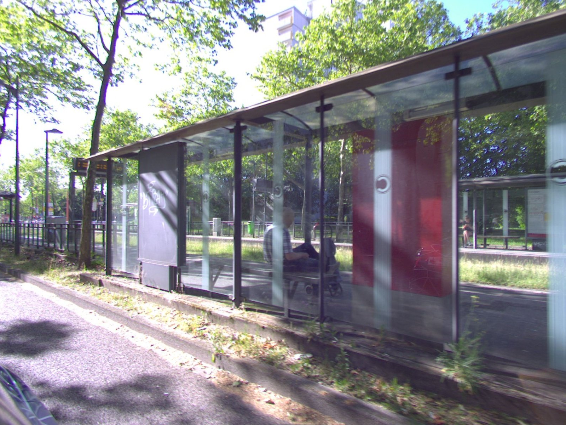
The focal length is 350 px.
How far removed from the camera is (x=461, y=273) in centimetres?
812

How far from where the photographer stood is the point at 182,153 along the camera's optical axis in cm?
537

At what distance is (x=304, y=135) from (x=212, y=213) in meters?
1.74

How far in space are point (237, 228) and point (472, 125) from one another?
279 centimetres

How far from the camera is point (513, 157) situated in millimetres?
33742

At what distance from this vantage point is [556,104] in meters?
2.24

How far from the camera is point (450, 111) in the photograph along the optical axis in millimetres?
2848

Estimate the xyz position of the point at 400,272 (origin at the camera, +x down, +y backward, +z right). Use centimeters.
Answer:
(148, -890, 301)

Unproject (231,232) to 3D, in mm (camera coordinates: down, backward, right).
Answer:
(240, -4335, -632)

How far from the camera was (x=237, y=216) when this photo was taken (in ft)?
14.4

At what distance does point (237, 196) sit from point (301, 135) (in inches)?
60.6

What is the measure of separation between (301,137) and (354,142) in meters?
2.32

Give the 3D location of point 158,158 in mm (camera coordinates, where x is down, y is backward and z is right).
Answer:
(-842, -5708, -1978)

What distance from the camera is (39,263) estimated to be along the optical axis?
10.9 meters

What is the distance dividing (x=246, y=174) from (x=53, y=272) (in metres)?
6.90

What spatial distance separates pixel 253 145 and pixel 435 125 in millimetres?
3980

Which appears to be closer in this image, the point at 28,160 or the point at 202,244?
the point at 202,244

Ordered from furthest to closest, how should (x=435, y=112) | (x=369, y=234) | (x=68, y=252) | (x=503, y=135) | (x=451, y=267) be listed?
(x=503, y=135), (x=68, y=252), (x=451, y=267), (x=369, y=234), (x=435, y=112)

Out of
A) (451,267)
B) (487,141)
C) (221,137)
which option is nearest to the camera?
(221,137)

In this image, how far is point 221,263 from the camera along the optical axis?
337 inches

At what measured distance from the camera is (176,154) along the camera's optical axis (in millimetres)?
5340

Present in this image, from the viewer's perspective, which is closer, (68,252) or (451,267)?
(451,267)

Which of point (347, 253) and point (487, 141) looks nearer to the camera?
point (347, 253)
